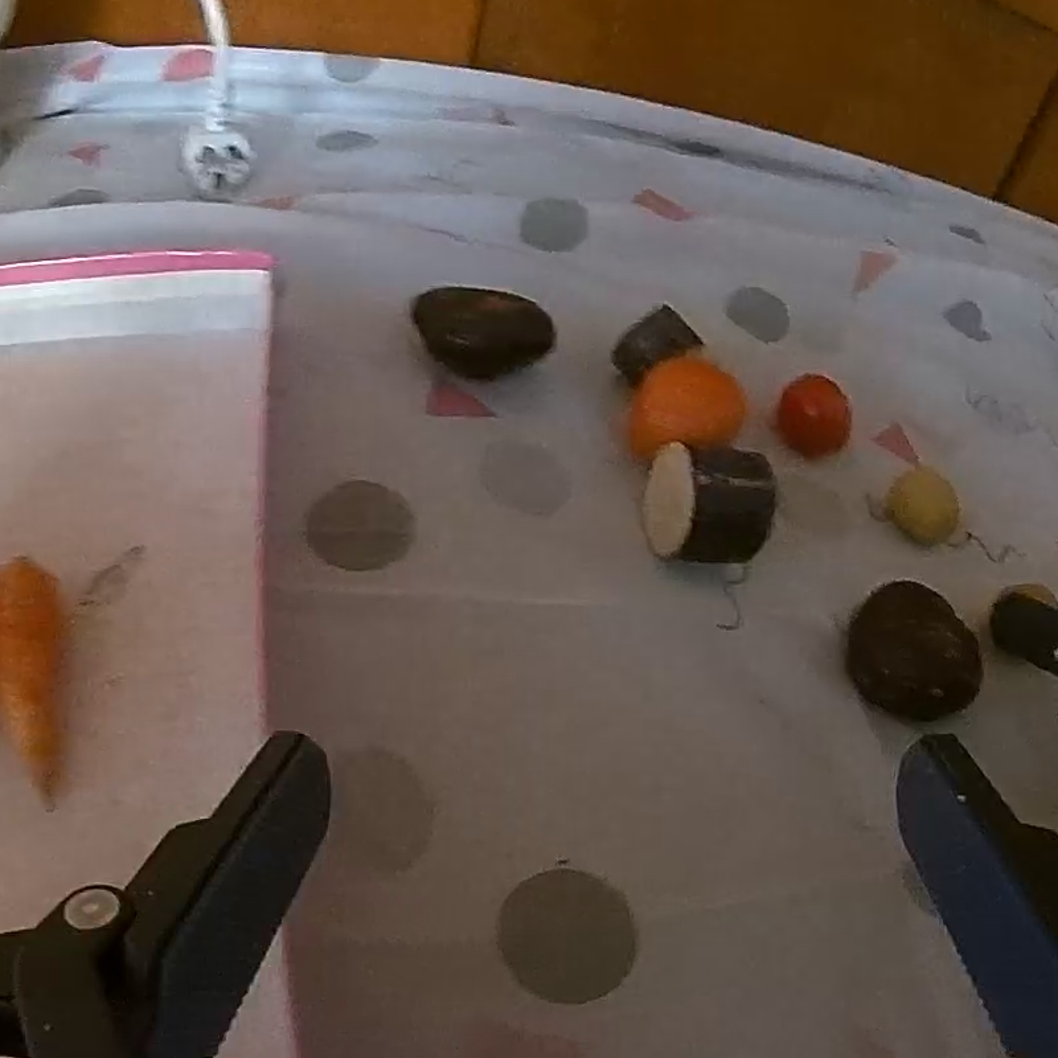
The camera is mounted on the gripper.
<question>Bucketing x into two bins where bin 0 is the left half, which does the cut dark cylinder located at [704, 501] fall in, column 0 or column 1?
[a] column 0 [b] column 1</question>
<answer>b</answer>
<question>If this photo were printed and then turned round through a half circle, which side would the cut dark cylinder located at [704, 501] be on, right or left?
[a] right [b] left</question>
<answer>b</answer>
